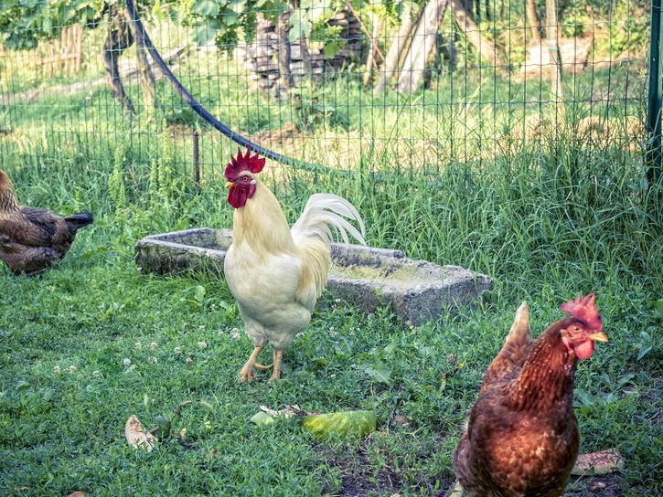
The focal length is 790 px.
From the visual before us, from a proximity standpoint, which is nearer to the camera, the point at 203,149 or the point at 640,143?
the point at 640,143

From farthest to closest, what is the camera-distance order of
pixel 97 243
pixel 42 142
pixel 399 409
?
pixel 42 142 → pixel 97 243 → pixel 399 409

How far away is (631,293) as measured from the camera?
496 cm

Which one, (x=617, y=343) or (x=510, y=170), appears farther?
(x=510, y=170)

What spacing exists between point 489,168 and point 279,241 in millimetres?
2313

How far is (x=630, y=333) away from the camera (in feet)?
14.4

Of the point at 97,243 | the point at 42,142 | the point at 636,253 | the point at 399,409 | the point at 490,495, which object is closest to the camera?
the point at 490,495

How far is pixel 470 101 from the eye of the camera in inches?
275

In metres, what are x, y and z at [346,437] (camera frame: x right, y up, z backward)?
(0.06, -0.85, -3.59)

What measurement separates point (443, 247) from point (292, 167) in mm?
1619

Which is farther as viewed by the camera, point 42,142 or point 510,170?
point 42,142

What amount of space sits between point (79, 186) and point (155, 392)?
4.39 meters

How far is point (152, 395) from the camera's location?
4.05 meters

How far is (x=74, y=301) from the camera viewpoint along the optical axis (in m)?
5.51

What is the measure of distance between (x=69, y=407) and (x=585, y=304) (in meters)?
2.54

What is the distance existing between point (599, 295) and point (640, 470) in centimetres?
180

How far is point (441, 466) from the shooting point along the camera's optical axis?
3.35 m

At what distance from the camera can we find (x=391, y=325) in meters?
4.84

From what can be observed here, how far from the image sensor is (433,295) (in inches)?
192

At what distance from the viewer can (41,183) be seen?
809 centimetres

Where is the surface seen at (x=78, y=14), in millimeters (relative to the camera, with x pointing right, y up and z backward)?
(-2823, 2618, -8668)

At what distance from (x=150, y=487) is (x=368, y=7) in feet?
17.5

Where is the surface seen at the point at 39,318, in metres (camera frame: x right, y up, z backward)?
(-1.95, -0.47, -5.19)
